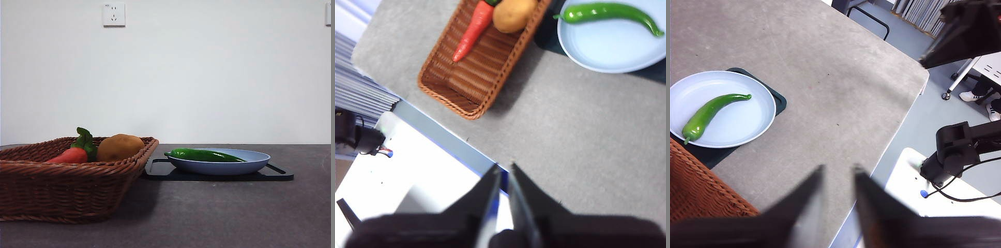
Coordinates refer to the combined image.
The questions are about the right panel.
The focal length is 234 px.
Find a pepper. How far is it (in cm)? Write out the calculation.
Pixel: (709, 113)
Edges: (683, 135), (736, 94)
Size in pixels = sqrt((736 - 683)^2 + (135 - 94)^2) = 67 px
Actual size ≈ 13.8 cm
Depth = focal length * actual size / size in pixels = 234 * 13.8 / 67 = 48.2 cm
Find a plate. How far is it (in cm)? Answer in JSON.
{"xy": [742, 129], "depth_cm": 47.4}
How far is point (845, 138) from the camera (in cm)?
55.2
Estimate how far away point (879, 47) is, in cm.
90.0
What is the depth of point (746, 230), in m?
0.053
